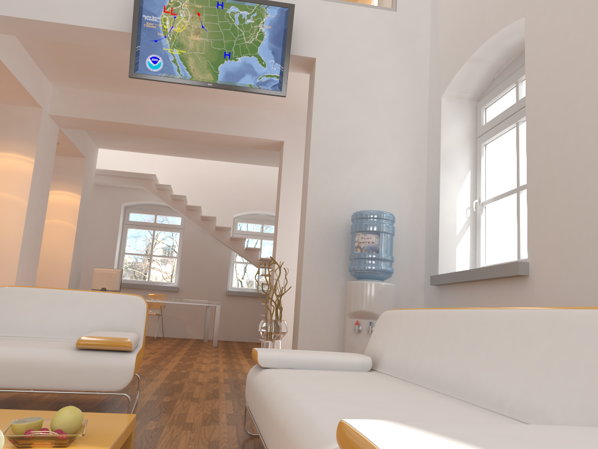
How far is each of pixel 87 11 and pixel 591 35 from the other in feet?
13.2

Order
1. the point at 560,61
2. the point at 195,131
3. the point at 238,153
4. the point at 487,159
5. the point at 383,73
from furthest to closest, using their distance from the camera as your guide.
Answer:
the point at 238,153, the point at 195,131, the point at 383,73, the point at 487,159, the point at 560,61

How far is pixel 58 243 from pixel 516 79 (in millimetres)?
7357

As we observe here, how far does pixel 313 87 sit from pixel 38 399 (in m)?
3.40

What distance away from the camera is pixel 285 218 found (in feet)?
23.3

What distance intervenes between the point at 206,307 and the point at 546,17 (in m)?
7.83

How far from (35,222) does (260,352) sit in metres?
5.54

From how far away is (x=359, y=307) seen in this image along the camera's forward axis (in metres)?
4.14

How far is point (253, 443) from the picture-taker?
2387mm

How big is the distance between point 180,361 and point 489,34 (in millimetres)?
4494

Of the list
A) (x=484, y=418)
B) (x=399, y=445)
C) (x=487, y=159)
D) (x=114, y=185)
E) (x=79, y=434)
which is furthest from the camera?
(x=114, y=185)

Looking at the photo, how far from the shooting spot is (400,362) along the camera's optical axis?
2159 mm

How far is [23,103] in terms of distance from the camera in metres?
6.51

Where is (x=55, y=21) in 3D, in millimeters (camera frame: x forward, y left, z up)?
(4564, 2149, 1788)

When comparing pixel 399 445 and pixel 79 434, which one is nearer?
pixel 399 445

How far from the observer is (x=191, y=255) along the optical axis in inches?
422

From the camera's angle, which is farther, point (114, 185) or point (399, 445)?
point (114, 185)

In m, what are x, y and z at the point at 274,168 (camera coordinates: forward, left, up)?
(11.28, 0.54, 1.21)

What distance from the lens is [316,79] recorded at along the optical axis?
4.85 meters

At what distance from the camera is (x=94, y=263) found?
10397 millimetres

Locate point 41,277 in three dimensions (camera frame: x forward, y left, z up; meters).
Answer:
(8.40, 4.17, -0.87)

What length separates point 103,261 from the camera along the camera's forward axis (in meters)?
10.4
